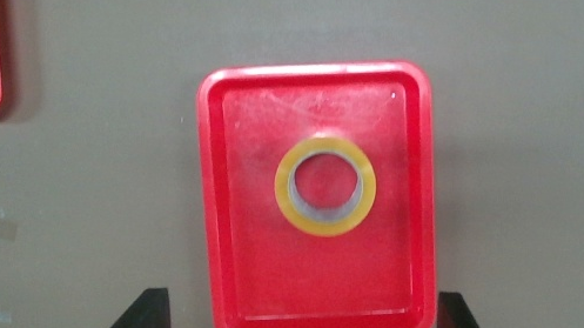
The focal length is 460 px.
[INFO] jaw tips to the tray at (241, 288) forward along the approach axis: 38.1cm
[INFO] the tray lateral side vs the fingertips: left
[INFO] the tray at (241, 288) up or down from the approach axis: down
